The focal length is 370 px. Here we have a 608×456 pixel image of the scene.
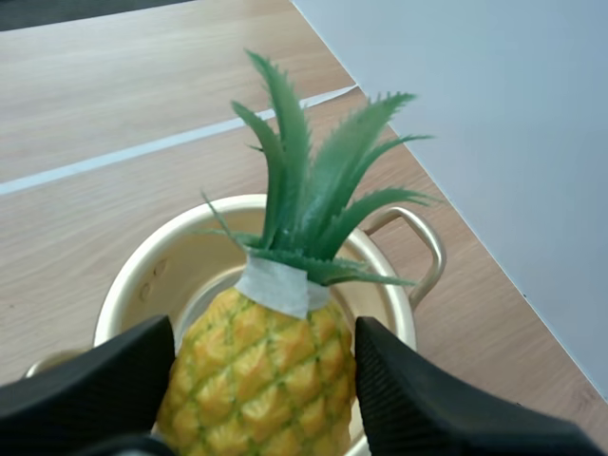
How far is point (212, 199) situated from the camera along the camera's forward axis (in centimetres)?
31.6

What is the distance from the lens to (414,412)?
0.070 meters

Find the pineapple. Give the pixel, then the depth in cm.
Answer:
[258,365], 9.4 cm

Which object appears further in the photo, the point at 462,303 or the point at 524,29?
the point at 462,303

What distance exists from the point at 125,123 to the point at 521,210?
1.147ft

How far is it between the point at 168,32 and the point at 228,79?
4.26 inches

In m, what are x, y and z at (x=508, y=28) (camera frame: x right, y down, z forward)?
(0.126, -0.127, 0.227)

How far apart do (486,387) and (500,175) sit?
15.3cm

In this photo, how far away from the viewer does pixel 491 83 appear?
0.252m

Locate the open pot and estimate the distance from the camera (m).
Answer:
[143,275], 0.207 m

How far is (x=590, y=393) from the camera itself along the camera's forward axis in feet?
0.845

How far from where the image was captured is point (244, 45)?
1.391 ft

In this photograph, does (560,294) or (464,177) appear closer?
(560,294)

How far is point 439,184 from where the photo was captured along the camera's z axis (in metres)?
0.340

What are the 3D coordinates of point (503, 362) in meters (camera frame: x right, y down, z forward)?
(0.143, 0.095, 0.264)

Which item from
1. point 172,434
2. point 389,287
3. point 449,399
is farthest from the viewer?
point 389,287

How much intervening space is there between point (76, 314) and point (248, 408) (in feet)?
0.729

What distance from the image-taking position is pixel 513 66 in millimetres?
233

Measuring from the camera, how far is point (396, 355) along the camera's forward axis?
9.1 centimetres
